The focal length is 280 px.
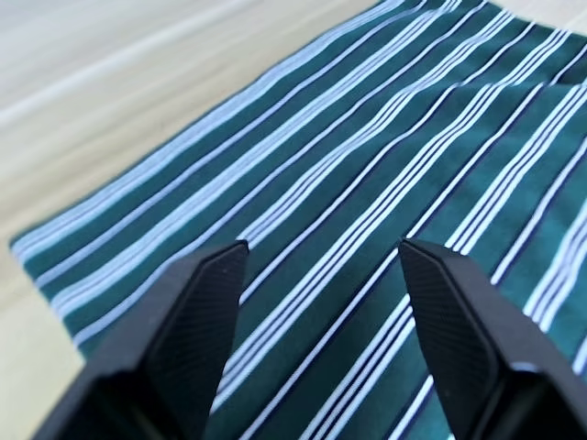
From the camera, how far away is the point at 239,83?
18.8 cm

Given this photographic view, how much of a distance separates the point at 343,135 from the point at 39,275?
6.56 inches

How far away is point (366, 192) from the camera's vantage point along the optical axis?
0.456ft

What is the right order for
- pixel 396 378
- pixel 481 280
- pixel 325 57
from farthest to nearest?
pixel 325 57
pixel 396 378
pixel 481 280

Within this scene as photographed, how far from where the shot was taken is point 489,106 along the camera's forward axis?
0.161 meters

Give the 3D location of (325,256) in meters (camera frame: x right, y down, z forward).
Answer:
(0.011, 0.010, 0.125)

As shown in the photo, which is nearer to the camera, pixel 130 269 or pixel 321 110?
pixel 130 269

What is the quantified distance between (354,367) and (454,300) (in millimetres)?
54

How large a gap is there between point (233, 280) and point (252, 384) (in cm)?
4.4

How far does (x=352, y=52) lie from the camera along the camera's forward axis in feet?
0.654

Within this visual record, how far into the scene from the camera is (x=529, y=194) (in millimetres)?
130

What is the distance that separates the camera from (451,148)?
0.483 feet

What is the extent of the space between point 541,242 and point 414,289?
0.076m

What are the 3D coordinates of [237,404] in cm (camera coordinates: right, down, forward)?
(-2.3, 6.1, 9.9)

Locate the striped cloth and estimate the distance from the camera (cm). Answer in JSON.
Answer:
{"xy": [367, 166], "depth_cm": 14.6}

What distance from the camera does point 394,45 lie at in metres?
0.202

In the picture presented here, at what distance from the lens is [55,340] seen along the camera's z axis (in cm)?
11.2

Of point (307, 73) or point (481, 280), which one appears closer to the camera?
point (481, 280)
